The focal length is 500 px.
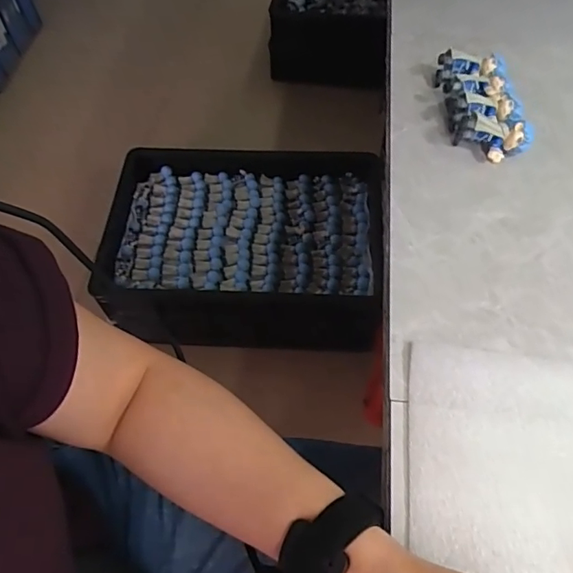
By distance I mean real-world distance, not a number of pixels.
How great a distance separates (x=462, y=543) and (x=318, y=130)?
1.599m

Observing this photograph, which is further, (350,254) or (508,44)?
(350,254)

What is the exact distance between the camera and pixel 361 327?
1.031 metres

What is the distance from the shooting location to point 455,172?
432 millimetres

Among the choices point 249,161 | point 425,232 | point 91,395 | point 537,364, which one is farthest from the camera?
point 249,161

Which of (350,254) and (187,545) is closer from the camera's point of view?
(187,545)

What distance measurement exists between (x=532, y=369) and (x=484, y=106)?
235 millimetres

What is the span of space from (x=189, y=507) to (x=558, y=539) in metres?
0.216

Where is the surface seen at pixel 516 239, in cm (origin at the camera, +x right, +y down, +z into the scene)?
(18.3, -3.7, 39.8)

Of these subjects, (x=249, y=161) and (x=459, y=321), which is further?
(x=249, y=161)

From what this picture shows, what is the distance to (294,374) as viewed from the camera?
1115mm

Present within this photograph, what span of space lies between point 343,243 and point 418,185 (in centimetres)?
66.4

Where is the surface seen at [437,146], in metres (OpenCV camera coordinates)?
(0.135, -0.125, 0.448)

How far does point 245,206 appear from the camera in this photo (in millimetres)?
1154

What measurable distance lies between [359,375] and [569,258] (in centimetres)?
72.3

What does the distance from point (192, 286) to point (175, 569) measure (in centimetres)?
66.0

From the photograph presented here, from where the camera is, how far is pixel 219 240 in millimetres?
1106

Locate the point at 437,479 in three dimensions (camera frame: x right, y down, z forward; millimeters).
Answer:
(90, 115, 300)

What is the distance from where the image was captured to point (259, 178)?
1.187m

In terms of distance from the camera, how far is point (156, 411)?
0.316 m

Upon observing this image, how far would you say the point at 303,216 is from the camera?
1137 millimetres

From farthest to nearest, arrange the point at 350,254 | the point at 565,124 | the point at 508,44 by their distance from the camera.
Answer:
the point at 350,254, the point at 508,44, the point at 565,124

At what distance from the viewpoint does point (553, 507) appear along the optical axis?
0.292 m
